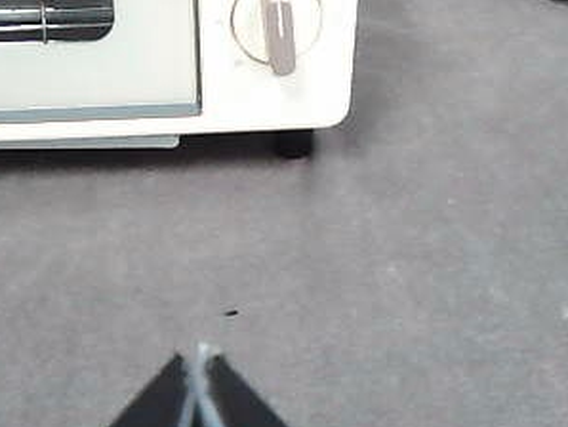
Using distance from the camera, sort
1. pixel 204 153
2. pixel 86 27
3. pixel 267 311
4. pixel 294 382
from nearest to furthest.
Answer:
pixel 294 382
pixel 267 311
pixel 86 27
pixel 204 153

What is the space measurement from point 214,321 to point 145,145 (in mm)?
105

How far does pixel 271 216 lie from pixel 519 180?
11.7 cm

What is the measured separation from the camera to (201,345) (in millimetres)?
297

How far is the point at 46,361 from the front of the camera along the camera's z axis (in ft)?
0.961

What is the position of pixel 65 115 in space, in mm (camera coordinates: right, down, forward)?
(-95, -43, 366)

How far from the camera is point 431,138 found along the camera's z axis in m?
0.431

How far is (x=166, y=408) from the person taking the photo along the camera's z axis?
10.7 centimetres

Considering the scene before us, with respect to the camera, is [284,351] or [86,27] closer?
[284,351]

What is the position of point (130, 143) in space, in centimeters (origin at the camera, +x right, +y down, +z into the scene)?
(-6.9, -3.1, 38.2)

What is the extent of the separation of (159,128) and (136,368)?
0.400 feet

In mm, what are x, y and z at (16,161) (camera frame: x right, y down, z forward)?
(-127, -25, 399)

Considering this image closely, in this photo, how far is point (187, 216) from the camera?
368 mm

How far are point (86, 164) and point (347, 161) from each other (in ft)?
0.405

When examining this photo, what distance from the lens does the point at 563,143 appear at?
0.432m

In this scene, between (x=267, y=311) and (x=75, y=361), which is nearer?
(x=75, y=361)

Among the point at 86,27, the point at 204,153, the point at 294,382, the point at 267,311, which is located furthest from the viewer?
the point at 204,153

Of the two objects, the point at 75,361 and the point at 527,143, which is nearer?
the point at 75,361

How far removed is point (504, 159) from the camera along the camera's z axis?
0.418m

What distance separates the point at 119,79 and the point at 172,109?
0.088ft

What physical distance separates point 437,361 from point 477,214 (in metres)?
0.095

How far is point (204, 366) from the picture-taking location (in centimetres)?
12.3

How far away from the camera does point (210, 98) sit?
367mm
